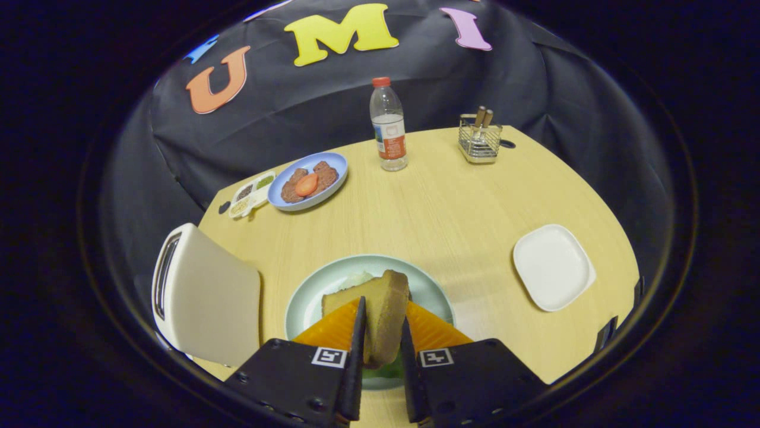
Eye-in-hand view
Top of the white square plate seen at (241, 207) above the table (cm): 3.1
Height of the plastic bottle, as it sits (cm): 23.4
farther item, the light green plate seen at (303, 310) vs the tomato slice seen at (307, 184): tomato slice
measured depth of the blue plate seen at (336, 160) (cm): 45.4
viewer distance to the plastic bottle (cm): 29.6
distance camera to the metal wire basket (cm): 37.3
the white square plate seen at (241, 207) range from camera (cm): 39.8
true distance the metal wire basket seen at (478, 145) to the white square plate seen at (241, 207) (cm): 61.6
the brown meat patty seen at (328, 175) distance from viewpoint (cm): 41.6
